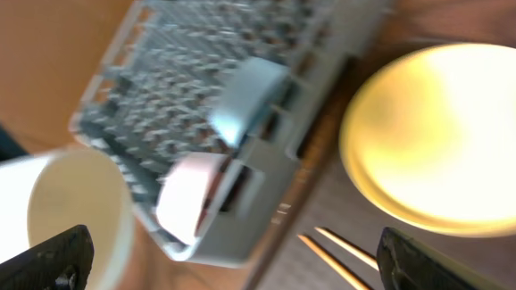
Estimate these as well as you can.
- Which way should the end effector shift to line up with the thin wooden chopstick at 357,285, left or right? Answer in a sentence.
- Relative to my fingers, the thin wooden chopstick at 357,285 is on my right.
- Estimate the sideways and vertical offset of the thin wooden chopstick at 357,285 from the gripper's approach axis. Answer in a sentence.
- It's 12.6 centimetres right and 17.6 centimetres down in the gripper's frame.
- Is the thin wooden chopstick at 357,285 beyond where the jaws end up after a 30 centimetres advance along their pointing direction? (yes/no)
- no
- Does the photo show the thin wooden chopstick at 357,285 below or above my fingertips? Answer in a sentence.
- In the photo, the thin wooden chopstick at 357,285 is below the fingertips.
